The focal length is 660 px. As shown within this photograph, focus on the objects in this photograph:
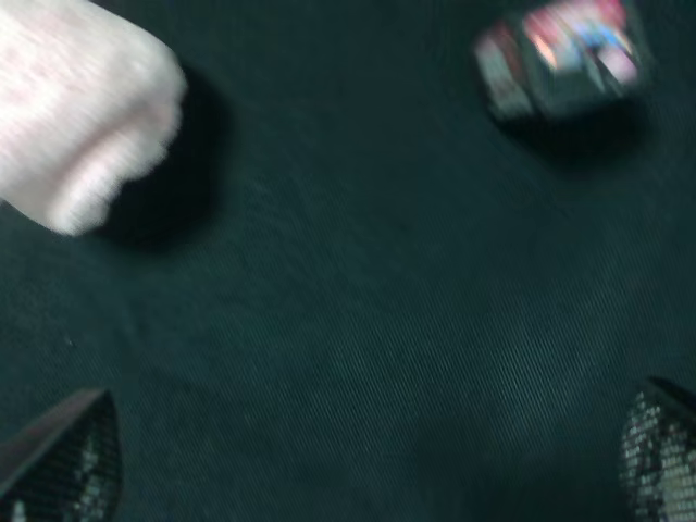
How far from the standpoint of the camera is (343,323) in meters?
0.34

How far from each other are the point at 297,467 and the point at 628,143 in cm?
23.4

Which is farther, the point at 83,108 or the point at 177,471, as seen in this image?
the point at 177,471

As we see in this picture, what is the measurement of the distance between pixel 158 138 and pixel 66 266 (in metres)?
0.09

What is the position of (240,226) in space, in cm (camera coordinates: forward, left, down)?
(32.7, 5.4, -1.8)

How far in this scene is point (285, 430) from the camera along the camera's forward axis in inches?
13.60

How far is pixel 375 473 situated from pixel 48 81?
24.2cm

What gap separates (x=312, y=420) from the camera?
34.5 cm

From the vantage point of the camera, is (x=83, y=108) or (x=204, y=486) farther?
(x=204, y=486)

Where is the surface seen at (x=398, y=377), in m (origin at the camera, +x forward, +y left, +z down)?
(0.344, -0.025, 0.060)

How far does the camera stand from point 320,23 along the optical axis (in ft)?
1.02

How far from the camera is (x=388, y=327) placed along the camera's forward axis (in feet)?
1.11

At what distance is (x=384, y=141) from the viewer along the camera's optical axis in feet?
1.06

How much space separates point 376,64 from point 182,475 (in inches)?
9.06

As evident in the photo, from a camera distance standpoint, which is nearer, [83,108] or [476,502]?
[83,108]

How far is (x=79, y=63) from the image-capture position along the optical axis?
0.25 metres

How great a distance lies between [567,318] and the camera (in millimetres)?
342

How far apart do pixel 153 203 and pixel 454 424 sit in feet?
0.62

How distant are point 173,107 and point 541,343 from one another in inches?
8.41

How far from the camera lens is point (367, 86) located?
318 millimetres

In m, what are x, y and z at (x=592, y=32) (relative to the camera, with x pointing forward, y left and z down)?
(0.257, -0.093, -0.088)
